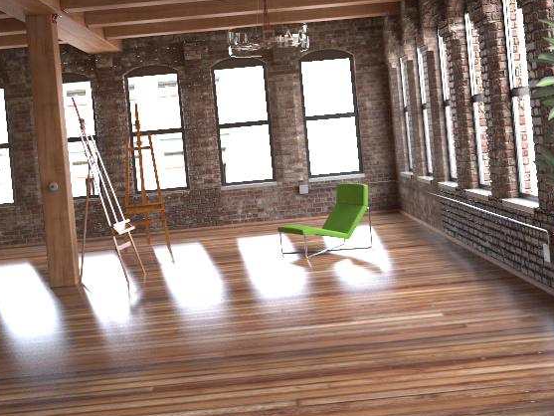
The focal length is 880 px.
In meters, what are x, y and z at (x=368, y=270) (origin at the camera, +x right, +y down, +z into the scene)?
(0.96, 0.65, 9.30)

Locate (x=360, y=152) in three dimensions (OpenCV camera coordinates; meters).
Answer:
(1.43, -0.95, 15.02)

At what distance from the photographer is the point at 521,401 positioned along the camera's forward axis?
4.74 m

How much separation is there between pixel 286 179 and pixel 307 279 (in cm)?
592

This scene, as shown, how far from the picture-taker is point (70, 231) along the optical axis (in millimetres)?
10016

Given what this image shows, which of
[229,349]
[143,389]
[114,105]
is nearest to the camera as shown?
[143,389]

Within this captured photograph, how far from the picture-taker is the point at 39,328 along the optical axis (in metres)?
7.81

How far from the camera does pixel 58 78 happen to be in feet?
32.6

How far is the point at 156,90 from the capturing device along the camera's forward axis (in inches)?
586

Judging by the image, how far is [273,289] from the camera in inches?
343

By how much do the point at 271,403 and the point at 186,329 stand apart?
2243 mm

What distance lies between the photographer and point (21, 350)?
7.02m

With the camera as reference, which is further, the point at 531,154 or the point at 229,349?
the point at 531,154

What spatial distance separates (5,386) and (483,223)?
17.5 ft

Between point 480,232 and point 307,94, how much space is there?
6104 mm

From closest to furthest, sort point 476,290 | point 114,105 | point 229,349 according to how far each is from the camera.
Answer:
point 229,349, point 476,290, point 114,105

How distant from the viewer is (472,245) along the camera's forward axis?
9940 millimetres

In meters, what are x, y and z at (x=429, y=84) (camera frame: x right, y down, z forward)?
(1.99, -1.62, 11.46)

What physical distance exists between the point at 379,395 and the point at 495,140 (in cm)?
421

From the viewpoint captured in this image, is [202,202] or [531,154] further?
[202,202]

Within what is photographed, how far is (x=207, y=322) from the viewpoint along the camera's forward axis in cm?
742

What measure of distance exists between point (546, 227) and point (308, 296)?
87.3 inches

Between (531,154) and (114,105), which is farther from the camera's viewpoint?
(114,105)
